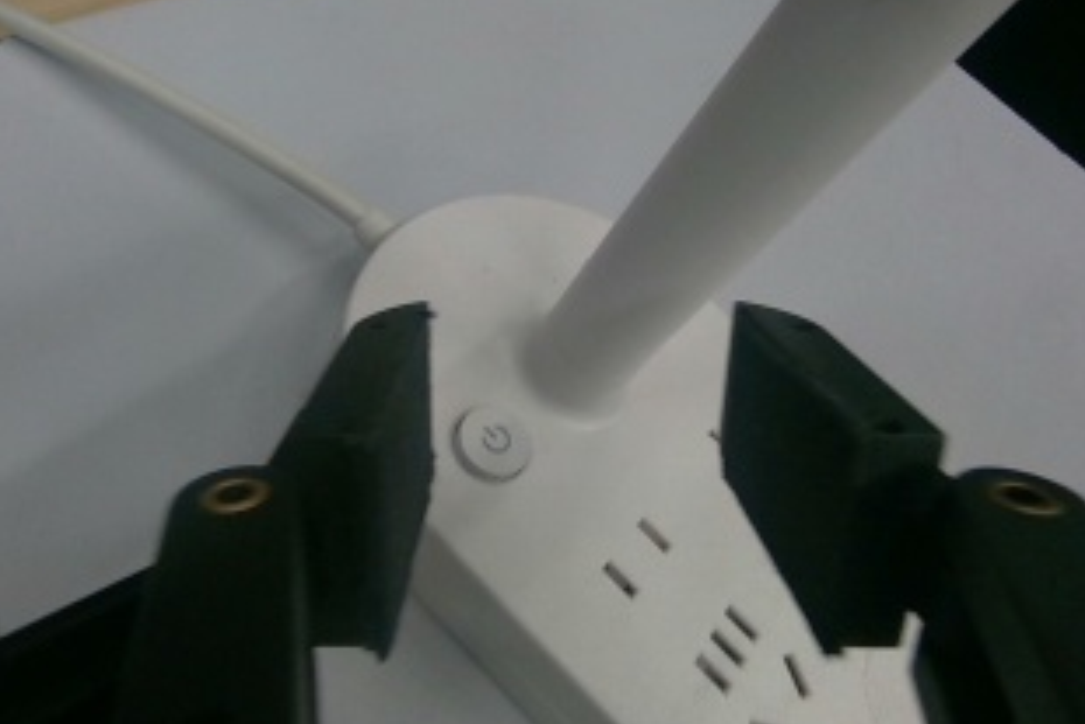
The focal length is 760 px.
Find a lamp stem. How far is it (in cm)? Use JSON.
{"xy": [680, 229], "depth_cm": 12.1}
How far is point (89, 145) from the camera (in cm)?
19.2
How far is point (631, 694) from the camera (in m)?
0.14
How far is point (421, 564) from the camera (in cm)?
15.1
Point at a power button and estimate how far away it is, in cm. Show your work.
Location: (495, 442)
Edges: (456, 444), (530, 444)
Apparent size = 530 − 456 = 74 px
True size ≈ 1.5 cm
Distance from the camera = focal length × true size / apparent size = 760 × 1.5 / 74 = 15.4 cm
